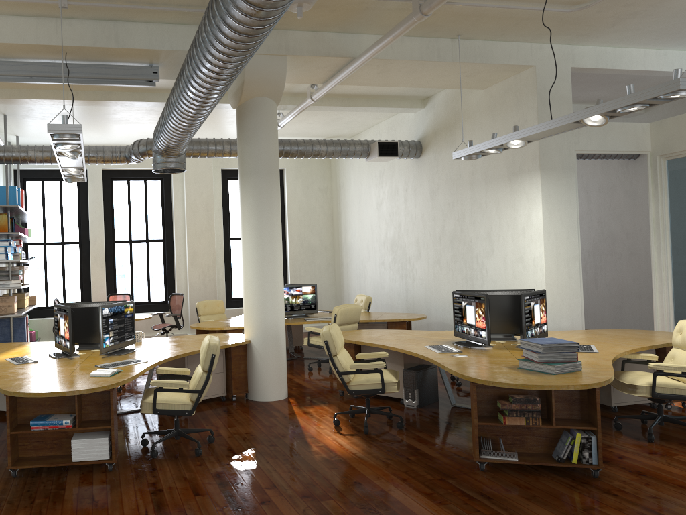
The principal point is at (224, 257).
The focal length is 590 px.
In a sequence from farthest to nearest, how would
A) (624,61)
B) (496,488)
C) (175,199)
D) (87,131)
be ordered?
(175,199)
(87,131)
(624,61)
(496,488)

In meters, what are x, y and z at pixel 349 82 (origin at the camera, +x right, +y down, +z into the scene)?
(1.74, -2.42, 8.25)

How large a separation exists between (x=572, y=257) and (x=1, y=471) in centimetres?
730

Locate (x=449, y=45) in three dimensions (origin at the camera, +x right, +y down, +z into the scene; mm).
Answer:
(2847, -2676, 7523)

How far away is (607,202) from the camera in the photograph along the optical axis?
40.3 feet

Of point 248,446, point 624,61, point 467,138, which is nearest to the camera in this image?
point 248,446

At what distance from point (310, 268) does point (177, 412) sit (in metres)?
9.59

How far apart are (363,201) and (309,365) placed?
5.05 meters

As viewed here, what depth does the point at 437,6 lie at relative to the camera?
555 cm

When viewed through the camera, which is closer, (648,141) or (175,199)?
(648,141)

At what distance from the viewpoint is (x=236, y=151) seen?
9.80 meters

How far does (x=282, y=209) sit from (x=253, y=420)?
8686 millimetres

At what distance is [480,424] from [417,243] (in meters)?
6.53

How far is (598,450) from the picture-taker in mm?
4354

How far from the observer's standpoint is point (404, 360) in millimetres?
6790

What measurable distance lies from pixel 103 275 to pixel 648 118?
37.4 ft

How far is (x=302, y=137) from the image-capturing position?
13.1 meters

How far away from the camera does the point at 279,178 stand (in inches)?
292

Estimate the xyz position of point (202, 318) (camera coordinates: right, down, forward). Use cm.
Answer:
(-40, 114, 1109)

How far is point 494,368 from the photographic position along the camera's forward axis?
489 cm

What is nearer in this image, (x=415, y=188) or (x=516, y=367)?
(x=516, y=367)

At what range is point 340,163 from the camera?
45.8 ft

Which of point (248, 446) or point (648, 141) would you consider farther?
point (648, 141)
